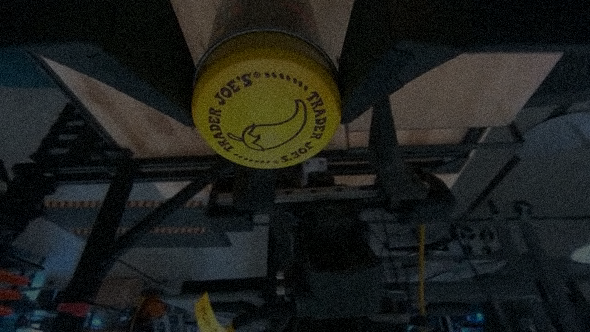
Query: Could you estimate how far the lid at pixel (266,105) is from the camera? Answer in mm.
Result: about 89 millimetres
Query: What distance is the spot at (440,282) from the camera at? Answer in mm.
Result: about 1997 millimetres
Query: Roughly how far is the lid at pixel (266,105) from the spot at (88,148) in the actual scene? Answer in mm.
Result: about 788 millimetres
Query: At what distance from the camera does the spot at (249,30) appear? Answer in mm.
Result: about 85 millimetres
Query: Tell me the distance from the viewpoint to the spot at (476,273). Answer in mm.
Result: about 1990 millimetres
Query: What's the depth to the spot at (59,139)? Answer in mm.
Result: about 720 millimetres
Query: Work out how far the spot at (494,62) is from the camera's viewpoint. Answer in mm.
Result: about 288 millimetres
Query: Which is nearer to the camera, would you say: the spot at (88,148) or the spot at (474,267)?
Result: the spot at (88,148)
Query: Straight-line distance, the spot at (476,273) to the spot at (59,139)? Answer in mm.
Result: about 2346 millimetres
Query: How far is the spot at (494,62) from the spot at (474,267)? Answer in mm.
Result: about 2303 millimetres
